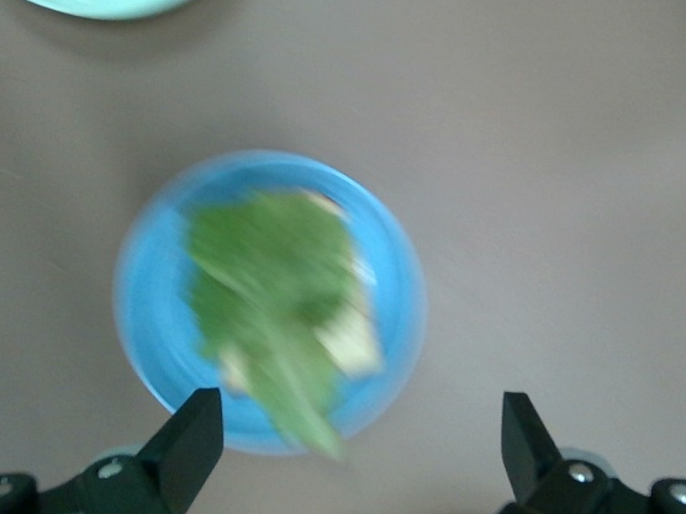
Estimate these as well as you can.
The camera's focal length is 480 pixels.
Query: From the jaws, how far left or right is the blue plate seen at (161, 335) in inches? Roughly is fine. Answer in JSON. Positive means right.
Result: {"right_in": -6}
